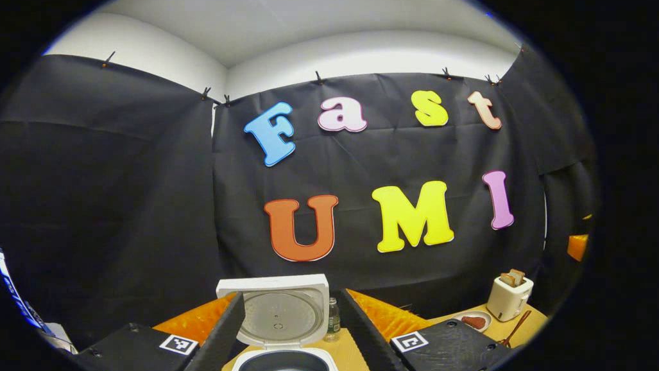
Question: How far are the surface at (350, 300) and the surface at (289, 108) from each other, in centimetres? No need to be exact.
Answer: Around 103 centimetres

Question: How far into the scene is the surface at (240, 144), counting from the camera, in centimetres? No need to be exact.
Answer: Around 94 centimetres

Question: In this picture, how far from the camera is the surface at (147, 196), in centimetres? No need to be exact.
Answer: Around 54 centimetres

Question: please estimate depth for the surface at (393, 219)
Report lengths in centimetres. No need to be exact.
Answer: Around 76 centimetres

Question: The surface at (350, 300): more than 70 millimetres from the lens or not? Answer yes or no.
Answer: Yes

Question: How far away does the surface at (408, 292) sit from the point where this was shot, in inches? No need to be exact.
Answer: Around 27 inches

